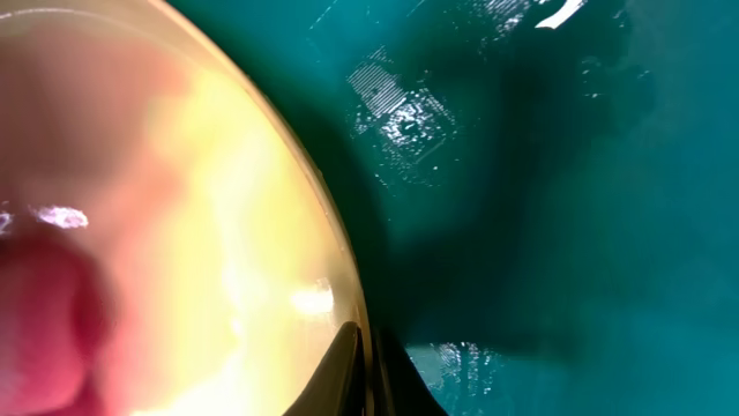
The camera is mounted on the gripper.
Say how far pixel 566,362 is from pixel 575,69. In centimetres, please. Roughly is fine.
That's roughly 7 cm.
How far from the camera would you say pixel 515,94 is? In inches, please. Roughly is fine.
Roughly 3 in from the viewpoint.
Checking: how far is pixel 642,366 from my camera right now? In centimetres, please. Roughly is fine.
That's 8 cm.
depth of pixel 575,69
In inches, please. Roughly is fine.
Roughly 3 in from the viewpoint.
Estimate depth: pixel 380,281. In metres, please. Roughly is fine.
It's roughly 0.09 m from the lens.
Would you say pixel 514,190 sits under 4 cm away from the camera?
no
